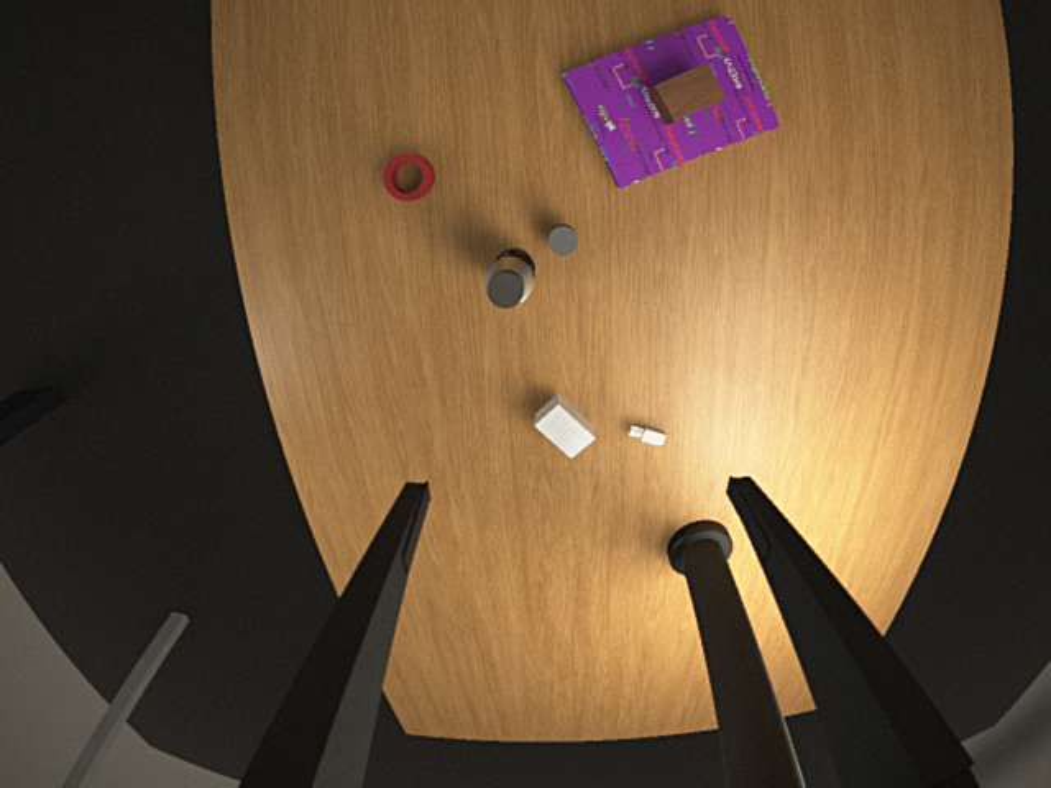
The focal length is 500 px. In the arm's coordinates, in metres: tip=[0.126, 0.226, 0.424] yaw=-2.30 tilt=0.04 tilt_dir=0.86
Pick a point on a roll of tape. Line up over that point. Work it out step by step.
Roll of tape: at (393, 176)
Going straight down, the gripper lands at: (562, 267)
Error right in the image: about -0.166 m
Error up in the image: about 0.099 m
Image right, in the arm's axes = (cos(yaw), sin(yaw)) = (cos(-2.30), sin(-2.30)) = (-0.666, -0.746)
Image up, in the arm's axes = (-sin(yaw), cos(yaw)) = (0.746, -0.666)
Move = error right * image right + error up * image up = -0.166 * (-0.666, -0.746) + 0.099 * (0.746, -0.666) = (0.184, 0.058) m
New position = tip + move = (0.126, 0.226) + (0.184, 0.058) = (0.310, 0.284) m
Length of the move = sqrt(0.184^2 + 0.058^2) = 0.193 m
Lined up already (within 0.02 m)? 0.193 >= 0.02, so no
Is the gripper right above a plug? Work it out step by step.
Plug: at (647, 434)
Going straight down, the gripper lands at: (562, 267)
Error right in the image: about 0.097 m
Error up in the image: about -0.183 m
Image right, in the arm's axes = (cos(yaw), sin(yaw)) = (cos(-2.30), sin(-2.30)) = (-0.666, -0.746)
Image up, in the arm's axes = (-sin(yaw), cos(yaw)) = (0.746, -0.666)
Move = error right * image right + error up * image up = 0.097 * (-0.666, -0.746) + (-0.183) * (0.746, -0.666) = (-0.201, 0.050) m
New position = tip + move = (0.126, 0.226) + (-0.201, 0.050) = (-0.075, 0.276) m
Length of the move = sqrt((-0.201)^2 + 0.050^2) = 0.207 m
Lined up (within 0.02 m)? 0.207 >= 0.02, so no
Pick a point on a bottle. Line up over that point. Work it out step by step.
Bottle: at (509, 278)
Going straight down, the gripper lands at: (562, 267)
Error right in the image: about -0.045 m
Error up in the image: about 0.010 m (as if seen from straight overhead; perspective puts the point's pixel below the landing spot)
Image right, in the arm's axes = (cos(yaw), sin(yaw)) = (cos(-2.30), sin(-2.30)) = (-0.666, -0.746)
Image up, in the arm's axes = (-sin(yaw), cos(yaw)) = (0.746, -0.666)
Move = error right * image right + error up * image up = -0.045 * (-0.666, -0.746) + 0.010 * (0.746, -0.666) = (0.037, 0.027) m
New position = tip + move = (0.126, 0.226) + (0.037, 0.027) = (0.163, 0.253) m
Length of the move = sqrt(0.037^2 + 0.027^2) = 0.046 m
Lined up already (within 0.02 m)? 0.046 >= 0.02, so no
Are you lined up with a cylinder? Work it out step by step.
Cylinder: at (562, 240)
Going straight down, the gripper lands at: (562, 267)
Error right in the image: about -0.001 m
Error up in the image: about 0.031 m
Image right, in the arm's axes = (cos(yaw), sin(yaw)) = (cos(-2.30), sin(-2.30)) = (-0.666, -0.746)
Image up, in the arm's axes = (-sin(yaw), cos(yaw)) = (0.746, -0.666)
Move = error right * image right + error up * image up = -0.001 * (-0.666, -0.746) + 0.031 * (0.746, -0.666) = (0.024, -0.020) m
New position = tip + move = (0.126, 0.226) + (0.024, -0.020) = (0.150, 0.206) m
Length of the move = sqrt(0.024^2 + (-0.020)^2) = 0.031 m
Lined up (within 0.02 m)? 0.031 >= 0.02, so no
